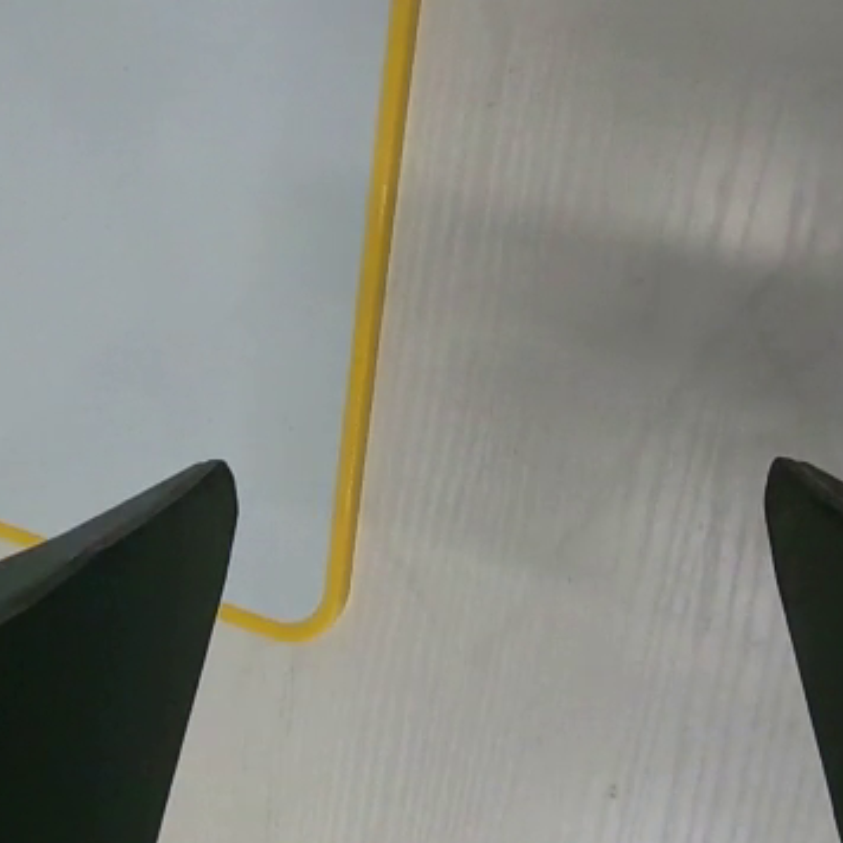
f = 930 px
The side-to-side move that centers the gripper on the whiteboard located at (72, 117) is 0.13 metres to the left.
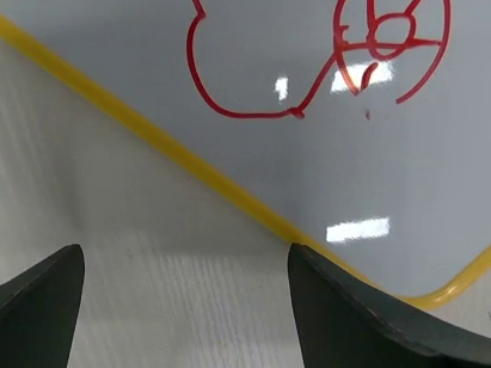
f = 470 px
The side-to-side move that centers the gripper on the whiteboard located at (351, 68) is 0.05 metres to the right.
